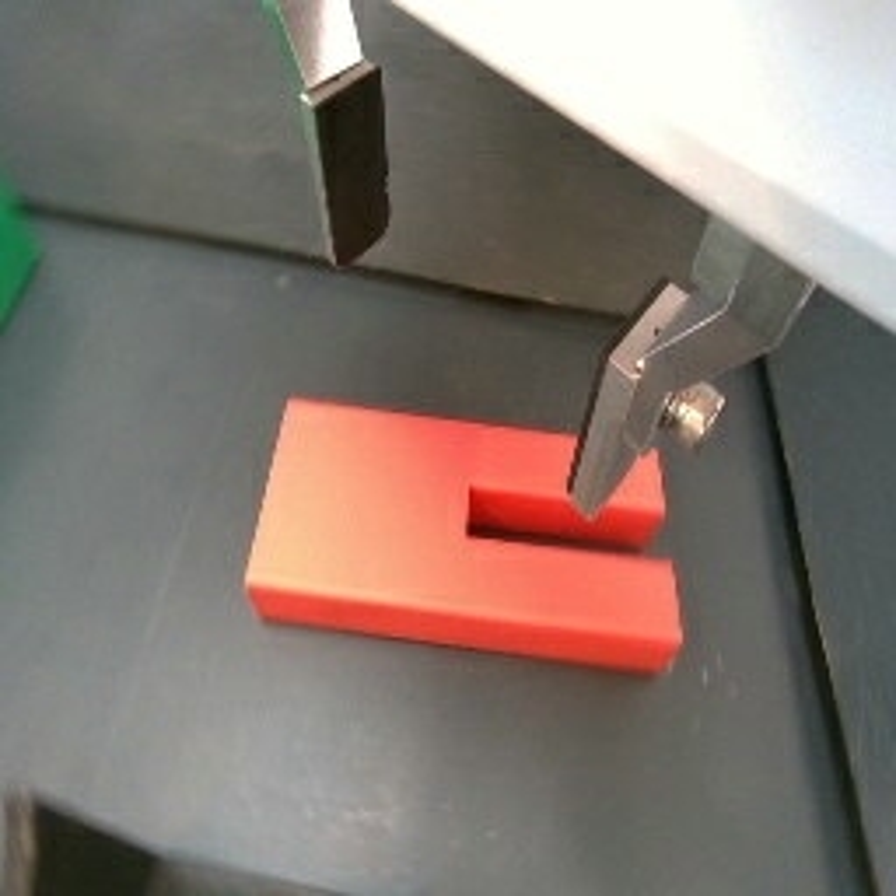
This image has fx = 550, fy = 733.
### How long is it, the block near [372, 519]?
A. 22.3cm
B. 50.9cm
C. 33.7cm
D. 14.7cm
D

